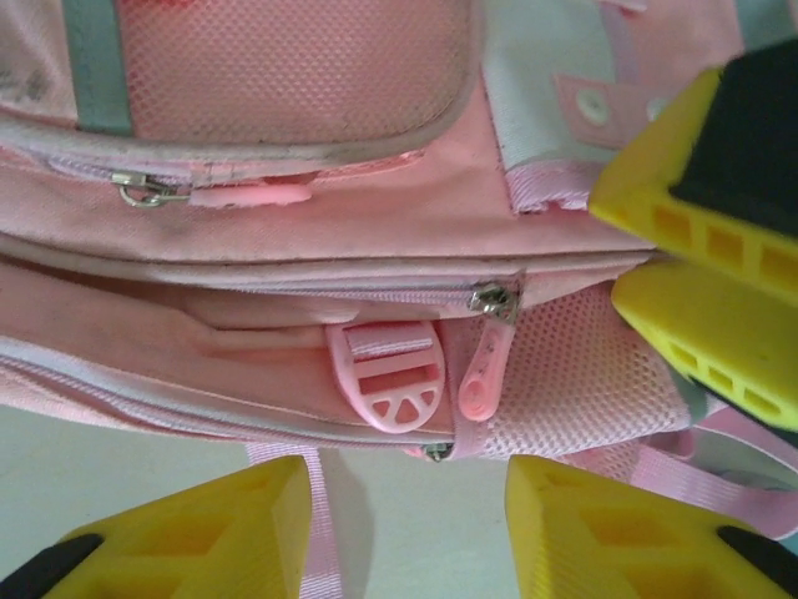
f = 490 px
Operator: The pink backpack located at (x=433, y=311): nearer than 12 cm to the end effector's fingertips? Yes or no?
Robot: Yes.
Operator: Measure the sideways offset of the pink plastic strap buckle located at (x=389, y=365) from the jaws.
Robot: 0.5 cm to the left.
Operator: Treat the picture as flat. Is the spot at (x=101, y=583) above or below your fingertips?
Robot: Below.
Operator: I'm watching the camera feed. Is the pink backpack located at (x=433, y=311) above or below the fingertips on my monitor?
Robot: Above.
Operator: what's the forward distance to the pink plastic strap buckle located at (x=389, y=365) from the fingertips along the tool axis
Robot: 4.5 cm.
